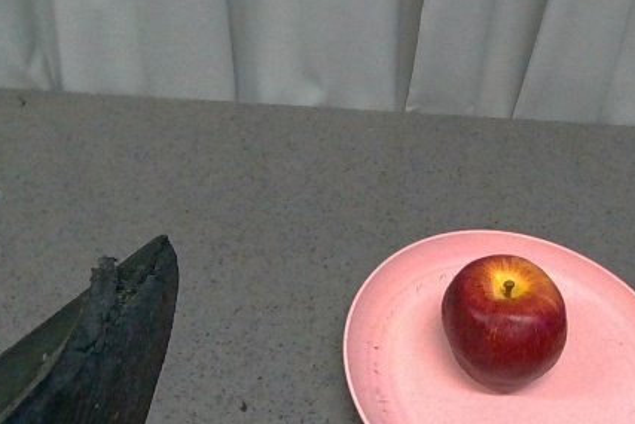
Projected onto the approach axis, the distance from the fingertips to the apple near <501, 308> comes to 0.182 m.
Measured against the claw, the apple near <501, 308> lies right.
